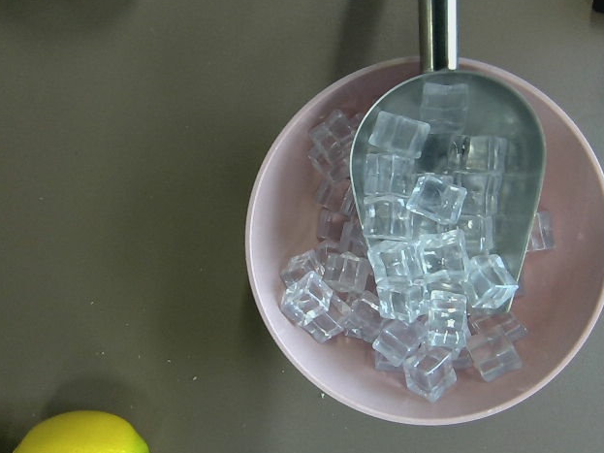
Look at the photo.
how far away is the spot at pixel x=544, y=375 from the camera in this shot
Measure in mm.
The depth is 250 millimeters.
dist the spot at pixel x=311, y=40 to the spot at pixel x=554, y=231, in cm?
Approximately 22.1 centimeters.
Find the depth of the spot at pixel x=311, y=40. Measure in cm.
About 34.5 centimeters from the camera.
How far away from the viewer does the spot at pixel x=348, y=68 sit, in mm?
346 millimeters.
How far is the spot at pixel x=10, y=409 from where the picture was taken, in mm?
Approximately 357 millimeters.
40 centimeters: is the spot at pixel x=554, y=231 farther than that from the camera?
no
